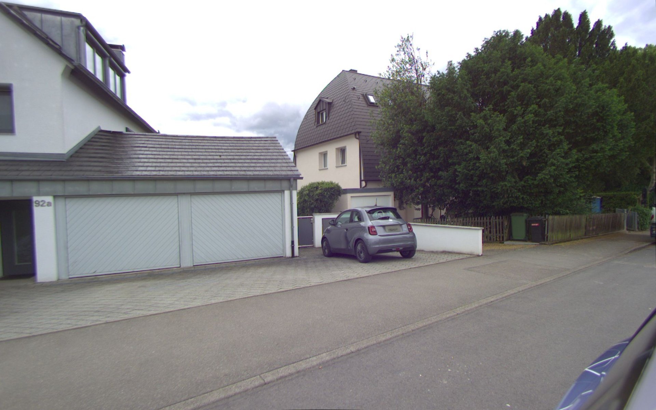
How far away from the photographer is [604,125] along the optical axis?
1153 centimetres

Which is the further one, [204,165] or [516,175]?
[516,175]

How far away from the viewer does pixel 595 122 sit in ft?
38.1

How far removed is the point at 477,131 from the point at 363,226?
6663mm

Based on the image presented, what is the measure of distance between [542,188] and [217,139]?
40.4 ft

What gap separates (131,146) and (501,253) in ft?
39.8

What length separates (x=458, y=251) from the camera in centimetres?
1019

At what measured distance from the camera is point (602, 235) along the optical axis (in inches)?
598

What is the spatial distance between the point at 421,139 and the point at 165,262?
38.5 ft

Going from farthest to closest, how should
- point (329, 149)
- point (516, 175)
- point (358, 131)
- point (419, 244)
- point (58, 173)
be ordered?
point (329, 149)
point (358, 131)
point (516, 175)
point (419, 244)
point (58, 173)

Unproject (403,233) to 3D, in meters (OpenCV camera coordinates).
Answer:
(2.11, 0.82, 9.01)

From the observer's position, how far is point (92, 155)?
33.5 ft

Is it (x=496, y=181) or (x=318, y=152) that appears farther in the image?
(x=318, y=152)

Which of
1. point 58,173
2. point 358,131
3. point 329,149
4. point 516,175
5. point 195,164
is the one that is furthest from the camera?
point 329,149

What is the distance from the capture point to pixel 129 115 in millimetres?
15411

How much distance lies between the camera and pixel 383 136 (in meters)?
16.3

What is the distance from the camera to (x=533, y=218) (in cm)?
1256

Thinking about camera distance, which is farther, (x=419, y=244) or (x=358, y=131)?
(x=358, y=131)

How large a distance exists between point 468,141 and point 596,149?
13.6 ft

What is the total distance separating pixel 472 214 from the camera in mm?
14353

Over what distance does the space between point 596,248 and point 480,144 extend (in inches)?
198

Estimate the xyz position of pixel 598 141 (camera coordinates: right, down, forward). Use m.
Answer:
(9.40, -1.94, 11.59)

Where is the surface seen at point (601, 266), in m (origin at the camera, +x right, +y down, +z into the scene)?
(6.77, 1.53, 8.28)
